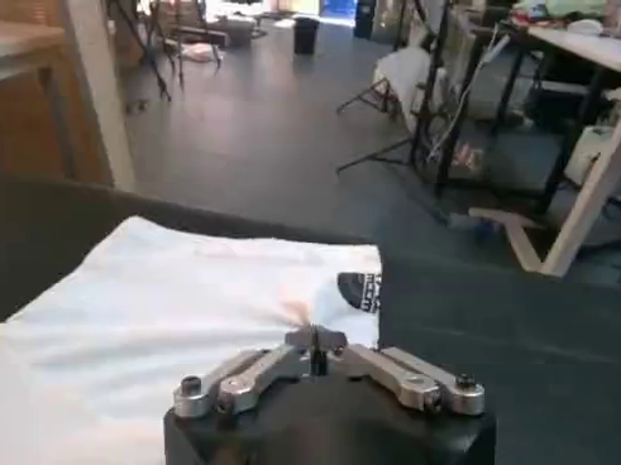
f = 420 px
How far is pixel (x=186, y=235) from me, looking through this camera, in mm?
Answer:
288 mm.
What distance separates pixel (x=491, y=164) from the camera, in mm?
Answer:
2439 mm.
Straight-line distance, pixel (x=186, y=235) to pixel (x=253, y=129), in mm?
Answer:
2441 mm.
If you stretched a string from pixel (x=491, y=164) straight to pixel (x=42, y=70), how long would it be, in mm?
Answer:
2247 mm.
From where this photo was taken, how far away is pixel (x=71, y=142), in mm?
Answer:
983 mm.
